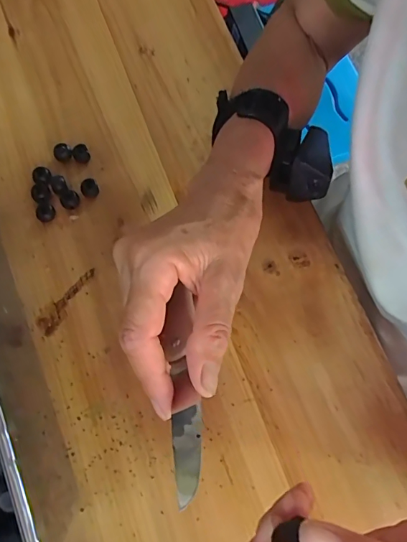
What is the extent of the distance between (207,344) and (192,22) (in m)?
0.36

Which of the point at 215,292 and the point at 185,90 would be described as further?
the point at 185,90

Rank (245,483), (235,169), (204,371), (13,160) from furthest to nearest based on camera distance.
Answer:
1. (13,160)
2. (245,483)
3. (235,169)
4. (204,371)

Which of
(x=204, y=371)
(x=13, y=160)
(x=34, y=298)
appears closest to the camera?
(x=204, y=371)

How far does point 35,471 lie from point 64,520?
39mm

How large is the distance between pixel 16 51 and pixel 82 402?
1.148 ft

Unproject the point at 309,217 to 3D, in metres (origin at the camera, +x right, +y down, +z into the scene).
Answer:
(0.088, -0.044, 0.353)

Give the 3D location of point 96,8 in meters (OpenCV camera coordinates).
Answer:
(-0.109, -0.263, 0.412)

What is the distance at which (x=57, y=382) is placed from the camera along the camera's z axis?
29.9cm

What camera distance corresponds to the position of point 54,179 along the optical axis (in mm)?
338

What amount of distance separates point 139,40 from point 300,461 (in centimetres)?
40.1

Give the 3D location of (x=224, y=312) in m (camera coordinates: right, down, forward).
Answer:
(0.010, 0.022, 0.209)

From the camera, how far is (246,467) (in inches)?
11.39

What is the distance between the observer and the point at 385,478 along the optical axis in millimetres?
292

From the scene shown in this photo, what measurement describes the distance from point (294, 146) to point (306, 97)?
0.201ft

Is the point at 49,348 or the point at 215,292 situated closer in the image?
the point at 215,292

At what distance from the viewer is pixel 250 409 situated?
0.30m

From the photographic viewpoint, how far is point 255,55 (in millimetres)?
345

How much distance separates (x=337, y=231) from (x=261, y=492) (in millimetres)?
253

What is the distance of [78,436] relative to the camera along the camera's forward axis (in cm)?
28.8

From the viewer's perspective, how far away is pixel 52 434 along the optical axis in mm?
285

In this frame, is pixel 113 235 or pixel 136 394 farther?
pixel 113 235

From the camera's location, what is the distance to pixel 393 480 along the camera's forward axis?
292mm
